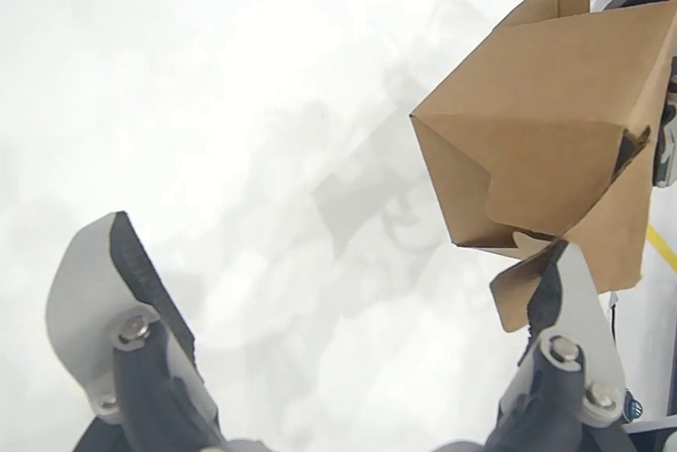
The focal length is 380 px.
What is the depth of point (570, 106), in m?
0.121
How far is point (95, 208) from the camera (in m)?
0.202
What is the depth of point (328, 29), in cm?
31.6
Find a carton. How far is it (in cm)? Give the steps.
Location: (540, 133)
Edges: (415, 130), (652, 166)
Apparent size = √((652 - 415)² + (166 - 130)²) = 240 px
Physical size ≈ 8.2 cm
Depth = focal length × physical size / apparent size = 380 × 8.2 / 240 = 13.0 cm
